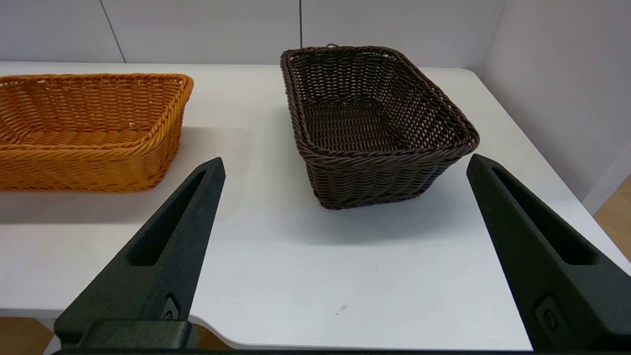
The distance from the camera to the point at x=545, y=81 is 52.6 cm.
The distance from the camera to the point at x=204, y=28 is 70.3 cm.
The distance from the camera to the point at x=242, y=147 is 51.9 cm.
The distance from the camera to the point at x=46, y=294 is 32.3 cm.
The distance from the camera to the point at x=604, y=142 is 42.5 cm.
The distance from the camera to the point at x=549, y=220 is 8.9 cm.
